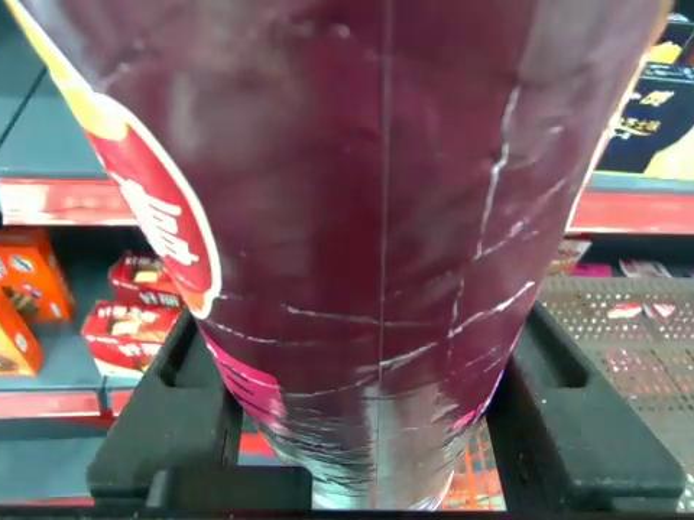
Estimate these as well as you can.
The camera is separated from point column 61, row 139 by 409 millimetres.
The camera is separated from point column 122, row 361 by 672 millimetres.
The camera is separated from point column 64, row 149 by 401 millimetres.
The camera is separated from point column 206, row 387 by 83 millimetres.
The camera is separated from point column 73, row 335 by 722 millimetres.
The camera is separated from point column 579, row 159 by 50 millimetres.
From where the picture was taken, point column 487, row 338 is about 69 millimetres away.
